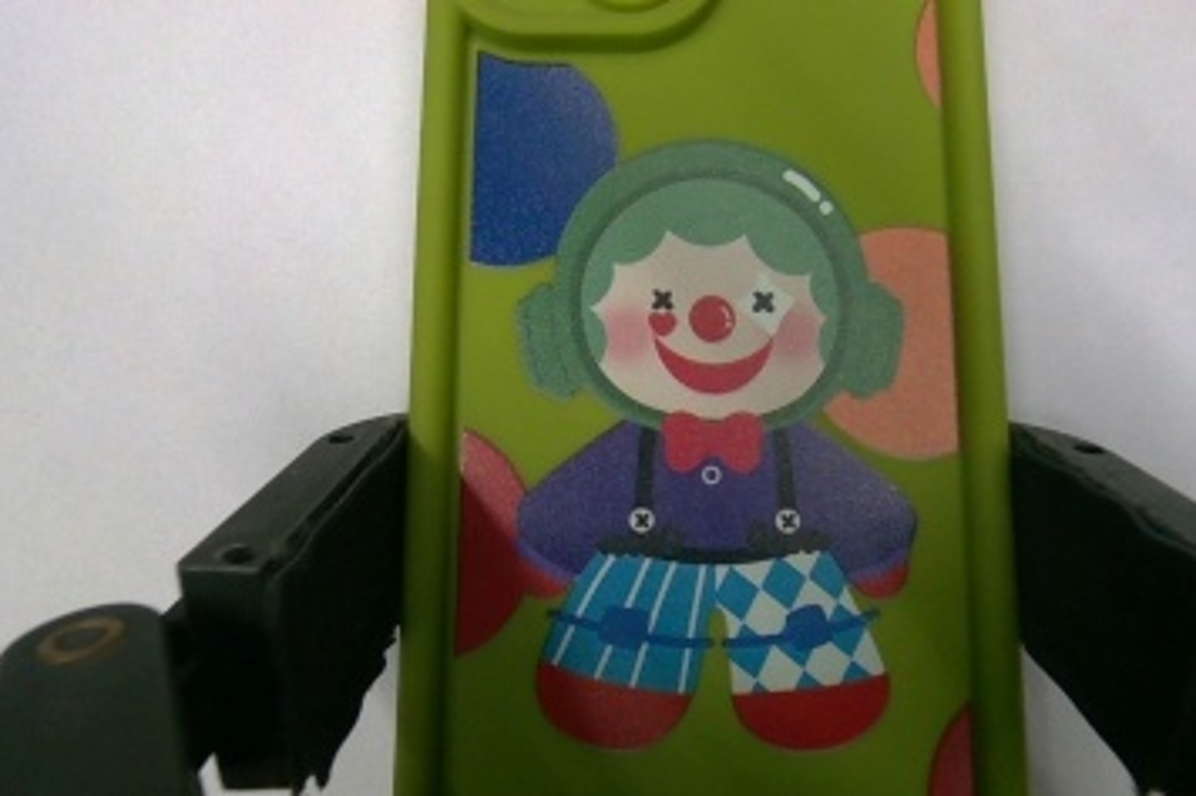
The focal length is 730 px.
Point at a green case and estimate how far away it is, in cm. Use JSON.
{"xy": [710, 629], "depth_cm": 7.9}
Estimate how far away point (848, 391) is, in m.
0.082
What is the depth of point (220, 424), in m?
0.105
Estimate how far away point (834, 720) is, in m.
0.077
